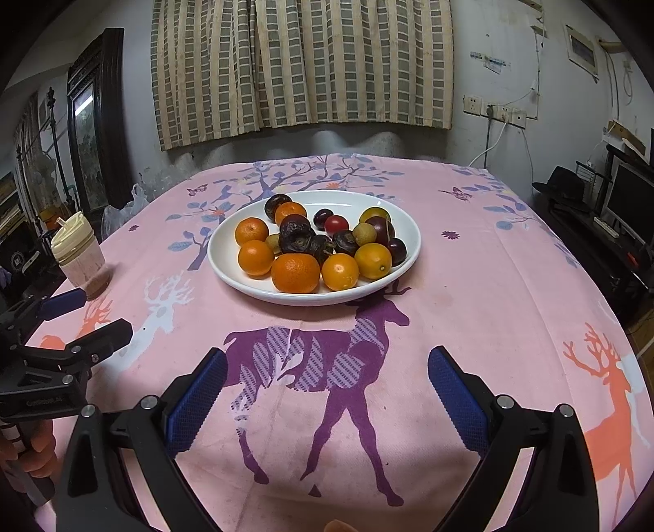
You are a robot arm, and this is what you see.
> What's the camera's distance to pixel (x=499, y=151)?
Somewhere near 85.8 cm.
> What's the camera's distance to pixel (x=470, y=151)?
Somewhere near 90.3 cm.
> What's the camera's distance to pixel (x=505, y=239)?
Somewhere near 29.9 cm.
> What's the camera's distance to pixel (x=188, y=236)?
Somewhere near 36.7 cm.
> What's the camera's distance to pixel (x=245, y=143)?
Somewhere near 104.5 cm.
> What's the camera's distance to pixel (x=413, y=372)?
Somewhere near 17.5 cm.
